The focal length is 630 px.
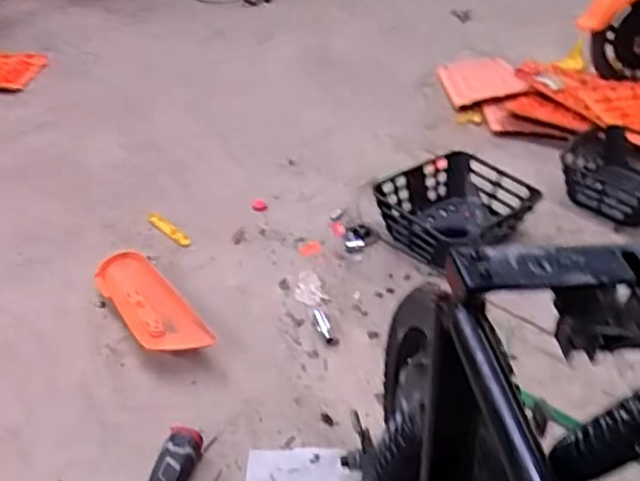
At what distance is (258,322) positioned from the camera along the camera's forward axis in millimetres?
1262

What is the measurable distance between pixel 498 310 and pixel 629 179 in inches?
32.12

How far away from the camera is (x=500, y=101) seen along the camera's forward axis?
2.143 meters

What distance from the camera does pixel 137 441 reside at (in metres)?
1.012

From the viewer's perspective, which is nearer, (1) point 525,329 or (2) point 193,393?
(2) point 193,393

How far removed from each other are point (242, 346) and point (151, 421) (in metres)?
0.234

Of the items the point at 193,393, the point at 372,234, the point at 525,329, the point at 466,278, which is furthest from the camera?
the point at 372,234

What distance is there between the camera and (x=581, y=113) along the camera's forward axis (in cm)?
201.6

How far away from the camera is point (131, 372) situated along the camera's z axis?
1.138 meters

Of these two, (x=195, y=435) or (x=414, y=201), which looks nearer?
(x=195, y=435)

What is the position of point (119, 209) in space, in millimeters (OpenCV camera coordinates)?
(-491, -76, 1532)

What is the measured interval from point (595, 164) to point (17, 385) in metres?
1.647

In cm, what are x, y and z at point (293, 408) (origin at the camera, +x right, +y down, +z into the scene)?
(-4.6, 28.9, 109.8)

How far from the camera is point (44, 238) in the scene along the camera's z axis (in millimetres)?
1416

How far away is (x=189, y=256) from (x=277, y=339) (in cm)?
33.4

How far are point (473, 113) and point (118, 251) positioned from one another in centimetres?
131.7

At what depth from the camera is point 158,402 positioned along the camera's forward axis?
107.5cm

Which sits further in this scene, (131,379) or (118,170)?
(118,170)

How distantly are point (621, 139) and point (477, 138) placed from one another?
0.424 m

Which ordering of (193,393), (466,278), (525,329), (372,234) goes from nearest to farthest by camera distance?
(466,278), (193,393), (525,329), (372,234)

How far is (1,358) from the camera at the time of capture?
45.63 inches

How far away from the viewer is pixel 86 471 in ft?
3.264

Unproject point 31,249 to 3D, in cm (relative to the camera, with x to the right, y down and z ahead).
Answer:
(-64.2, 2.0, 139.1)
